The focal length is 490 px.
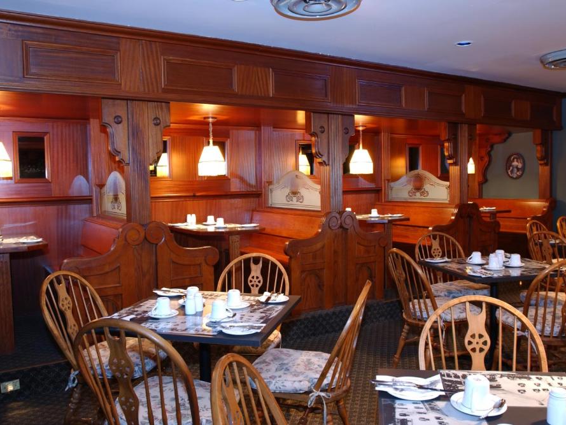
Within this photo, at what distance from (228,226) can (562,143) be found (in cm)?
493

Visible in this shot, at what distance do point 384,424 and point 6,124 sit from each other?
5.58m

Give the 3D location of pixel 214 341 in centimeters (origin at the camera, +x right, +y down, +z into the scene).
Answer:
(-31, 58, 223)

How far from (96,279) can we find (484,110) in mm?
4849

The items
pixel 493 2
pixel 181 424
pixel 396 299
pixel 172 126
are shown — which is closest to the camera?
pixel 181 424

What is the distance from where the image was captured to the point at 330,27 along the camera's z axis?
3946 millimetres

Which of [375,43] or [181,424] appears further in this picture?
[375,43]

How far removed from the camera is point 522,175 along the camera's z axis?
9508mm

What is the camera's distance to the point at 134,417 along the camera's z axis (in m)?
1.79

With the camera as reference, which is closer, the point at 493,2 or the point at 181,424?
the point at 181,424

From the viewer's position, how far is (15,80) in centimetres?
342

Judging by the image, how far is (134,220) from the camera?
392cm

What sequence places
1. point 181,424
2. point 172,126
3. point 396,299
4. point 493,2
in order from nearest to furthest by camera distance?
point 181,424
point 493,2
point 396,299
point 172,126

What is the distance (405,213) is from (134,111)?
4368 mm

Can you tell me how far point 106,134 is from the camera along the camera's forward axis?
5800 millimetres

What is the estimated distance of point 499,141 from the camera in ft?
31.9

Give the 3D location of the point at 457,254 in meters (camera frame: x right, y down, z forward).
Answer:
(1.60, 0.39, 4.51)

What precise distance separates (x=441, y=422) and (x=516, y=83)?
19.4ft

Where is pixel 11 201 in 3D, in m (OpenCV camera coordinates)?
(-2.99, -0.12, 5.43)

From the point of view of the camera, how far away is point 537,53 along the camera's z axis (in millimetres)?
4867

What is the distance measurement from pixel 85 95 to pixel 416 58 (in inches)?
125

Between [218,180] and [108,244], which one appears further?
[218,180]

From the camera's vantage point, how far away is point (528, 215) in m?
7.31
